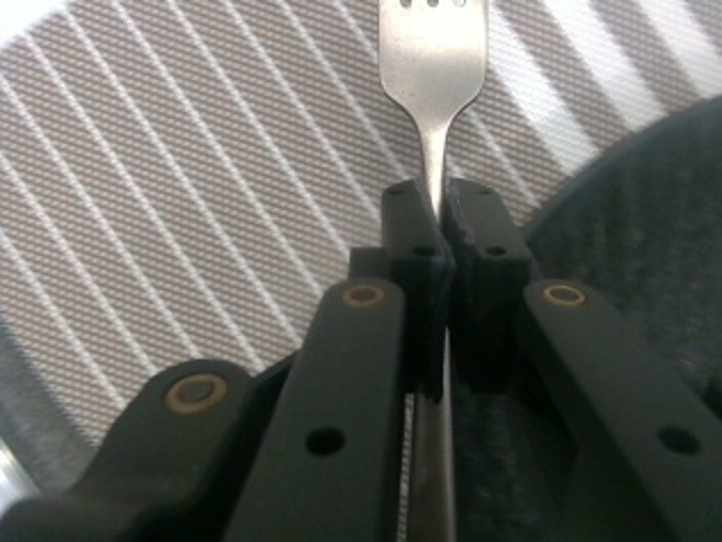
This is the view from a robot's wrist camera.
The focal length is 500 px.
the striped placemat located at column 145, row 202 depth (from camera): 5.5 inches
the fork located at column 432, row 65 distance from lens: 4.7 inches
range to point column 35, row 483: 5.5 inches
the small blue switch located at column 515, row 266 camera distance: No small blue switch in view
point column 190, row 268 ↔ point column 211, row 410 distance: 3.3 inches
